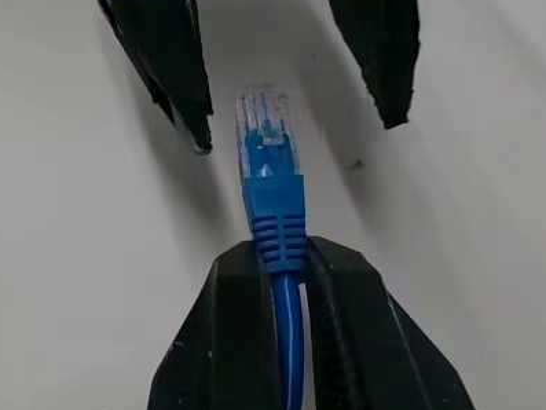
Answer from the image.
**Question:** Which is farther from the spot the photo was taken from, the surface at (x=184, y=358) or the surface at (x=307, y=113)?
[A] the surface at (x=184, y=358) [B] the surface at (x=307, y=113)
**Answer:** B

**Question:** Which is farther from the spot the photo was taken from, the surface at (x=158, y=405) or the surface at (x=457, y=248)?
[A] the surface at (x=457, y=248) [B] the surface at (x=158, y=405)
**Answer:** A

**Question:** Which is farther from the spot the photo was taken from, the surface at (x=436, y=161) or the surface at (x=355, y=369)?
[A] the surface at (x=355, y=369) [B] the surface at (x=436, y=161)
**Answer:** B

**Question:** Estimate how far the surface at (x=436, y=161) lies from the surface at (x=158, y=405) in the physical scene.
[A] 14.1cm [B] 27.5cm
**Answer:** A

